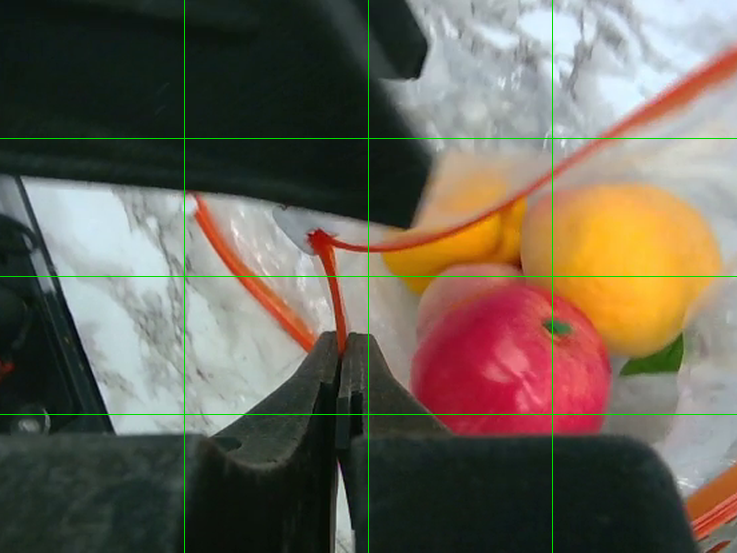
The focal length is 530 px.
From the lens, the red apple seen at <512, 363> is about 182 mm away.
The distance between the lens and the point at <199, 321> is 393 mm.
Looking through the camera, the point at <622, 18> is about 422 mm away.
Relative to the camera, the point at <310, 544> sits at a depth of 62 mm.
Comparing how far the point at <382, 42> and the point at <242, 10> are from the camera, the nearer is the point at <242, 10>.
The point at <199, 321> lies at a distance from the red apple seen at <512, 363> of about 275 mm.
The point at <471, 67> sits 428 mm from the camera.
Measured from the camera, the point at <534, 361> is 183 mm away.
